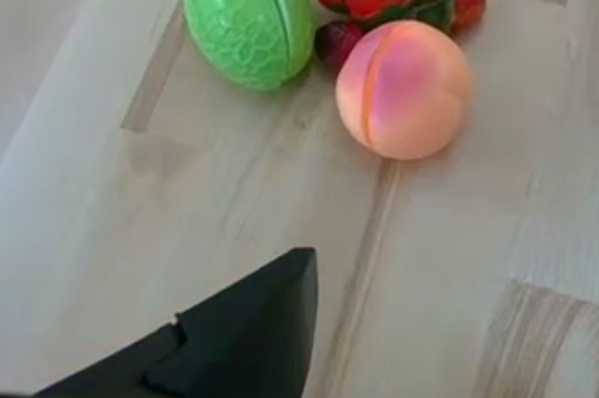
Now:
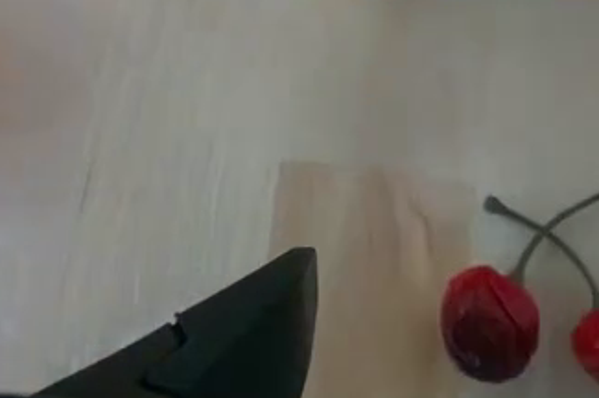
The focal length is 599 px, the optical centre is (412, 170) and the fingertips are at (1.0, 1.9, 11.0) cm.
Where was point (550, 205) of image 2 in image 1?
out of view
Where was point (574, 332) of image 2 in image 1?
out of view
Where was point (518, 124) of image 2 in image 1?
out of view
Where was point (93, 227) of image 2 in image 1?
[533, 211]
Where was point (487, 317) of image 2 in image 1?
out of view
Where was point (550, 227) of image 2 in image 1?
out of view
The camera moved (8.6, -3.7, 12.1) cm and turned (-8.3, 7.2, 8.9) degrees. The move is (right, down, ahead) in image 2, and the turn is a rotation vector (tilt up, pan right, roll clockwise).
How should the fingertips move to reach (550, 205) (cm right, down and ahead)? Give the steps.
Same point in image 1: out of view, so can't triangulate
Depth by eye ≈ 13.4 cm
Right of the camera = (x - centre x) * depth / focal length = (550 - 412) * 13.4 / 599 = 3.1 cm
Down from the camera = (y - centre y) * depth / focal length = (205 - 170) * 13.4 / 599 = 0.8 cm
From the fingertips = (right, down, depth) - fingertips = (3.1, 0.8, 13.4) - (1.0, 1.9, 11.0) = (2.1, -1.1, 2.4) cm
Between the fingers? no
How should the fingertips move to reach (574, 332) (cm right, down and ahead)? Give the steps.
Same point in image 1: out of view, so can't triangulate
Depth by eye ≈ 12.3 cm
Right of the camera = (x - centre x) * depth / focal length = (574 - 412) * 12.3 / 599 = 3.3 cm
Down from the camera = (y - centre y) * depth / focal length = (332 - 170) * 12.3 / 599 = 3.3 cm
From the fingertips = (right, down, depth) - fingertips = (3.3, 3.3, 12.3) - (1.0, 1.9, 11.0) = (2.3, 1.4, 1.3) cm
Between the fingers? no
